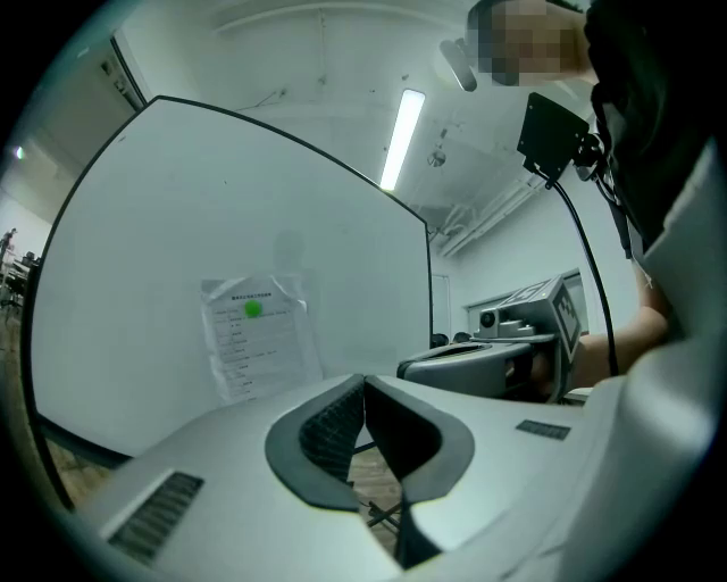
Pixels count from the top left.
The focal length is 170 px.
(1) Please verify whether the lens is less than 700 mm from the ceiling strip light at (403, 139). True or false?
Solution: false
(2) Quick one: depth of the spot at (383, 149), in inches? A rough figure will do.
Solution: 78 in
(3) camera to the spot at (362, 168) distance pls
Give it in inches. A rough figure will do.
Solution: 92 in
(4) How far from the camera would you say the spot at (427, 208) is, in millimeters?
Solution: 2935 mm
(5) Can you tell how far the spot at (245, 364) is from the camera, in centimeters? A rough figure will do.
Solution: 26 cm
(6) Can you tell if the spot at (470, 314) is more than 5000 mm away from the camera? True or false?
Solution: false
